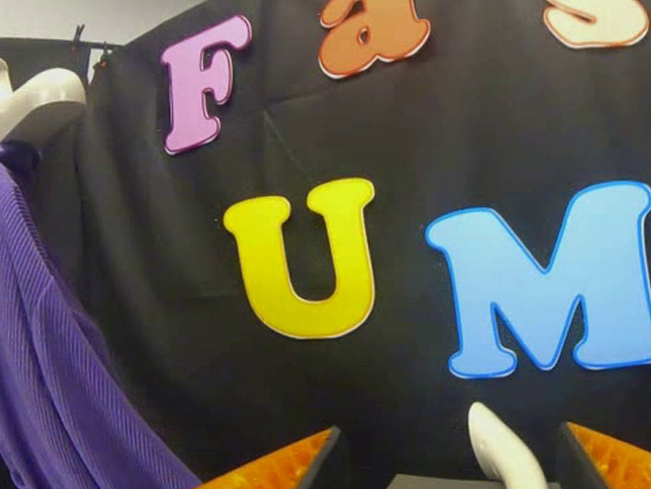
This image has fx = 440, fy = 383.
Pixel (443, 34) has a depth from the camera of 26.4 inches.
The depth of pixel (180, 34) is 38.0 inches.
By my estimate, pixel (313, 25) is 31.2 inches from the camera.
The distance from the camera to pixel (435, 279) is 26.5 inches.
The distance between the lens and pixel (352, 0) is 29.7 inches.
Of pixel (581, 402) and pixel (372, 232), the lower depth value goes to pixel (581, 402).
